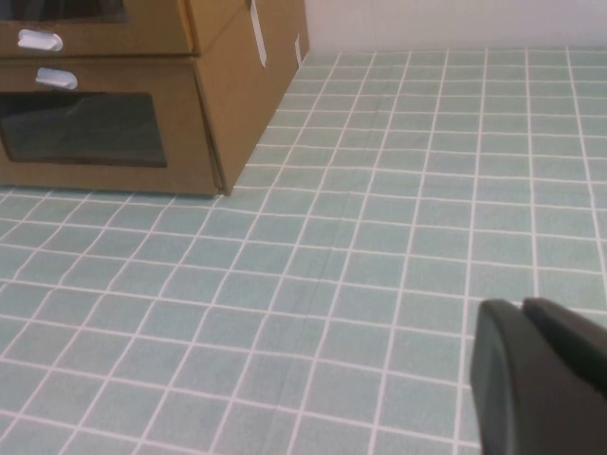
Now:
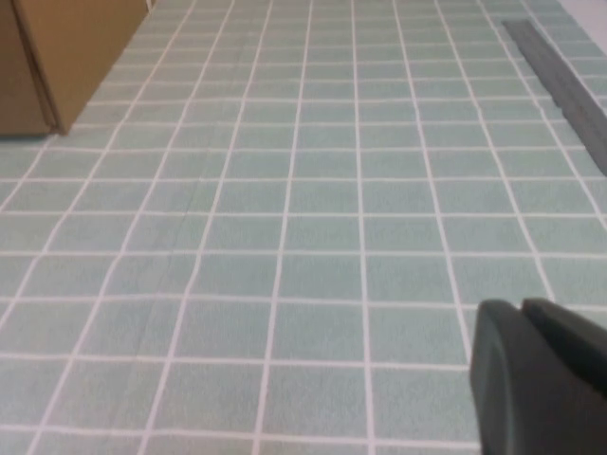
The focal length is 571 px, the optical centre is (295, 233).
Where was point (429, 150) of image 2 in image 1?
[538, 237]
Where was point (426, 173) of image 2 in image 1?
[532, 262]
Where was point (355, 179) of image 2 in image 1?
[465, 262]
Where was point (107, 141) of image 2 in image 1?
[260, 204]
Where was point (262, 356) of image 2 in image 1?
[371, 421]
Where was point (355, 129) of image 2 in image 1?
[471, 208]
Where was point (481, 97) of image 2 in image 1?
[598, 182]
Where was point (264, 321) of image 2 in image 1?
[375, 390]
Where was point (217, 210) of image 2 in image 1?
[344, 281]
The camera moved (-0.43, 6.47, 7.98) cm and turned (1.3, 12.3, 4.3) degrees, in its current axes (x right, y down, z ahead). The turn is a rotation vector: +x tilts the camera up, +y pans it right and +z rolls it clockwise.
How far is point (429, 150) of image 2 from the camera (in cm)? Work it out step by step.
Same point in image 1: (538, 237)
Lens distortion: small
Corrected for the turn = (538, 237) rotated by (-1.3, -12.3, -4.3) degrees = (404, 237)
Disparity in y = 237 - 150 = 87 px
Pixels from centre = 237 - 233 = 4 px
Depth = (focal length × move down - pixels from centre × move ahead) / disparity = (571 × 6.47 - 4 × 7.98) / 87 = (3694.37 - 31.92) / 87 = 3662.45 / 87 = 42.1 cm
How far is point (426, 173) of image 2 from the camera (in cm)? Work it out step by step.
Same point in image 1: (532, 262)
Lens distortion: small
Corrected for the turn = (532, 262) rotated by (-1.3, -12.3, -4.3) degrees = (400, 260)
Disparity in y = 260 - 173 = 87 px
Pixels from centre = 260 - 233 = 27 px
Depth = (focal length × move down - pixels from centre × move ahead) / disparity = (571 × 6.47 - 27 × 7.98) / 87 = (3694.37 - 215.46) / 87 = 3478.91 / 87 = 40.0 cm
